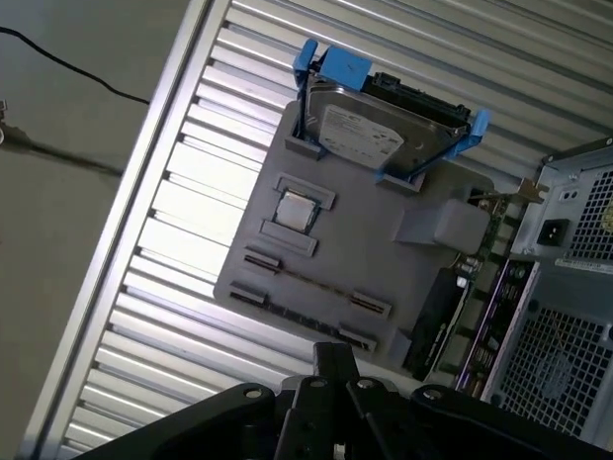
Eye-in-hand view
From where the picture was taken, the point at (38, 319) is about 1.178m away.
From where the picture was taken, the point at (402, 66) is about 0.383m away.
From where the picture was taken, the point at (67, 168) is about 1.166m away.
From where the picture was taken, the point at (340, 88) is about 0.231m away.
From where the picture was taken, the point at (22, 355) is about 1.185m away.
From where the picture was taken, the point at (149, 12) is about 1.160m away.
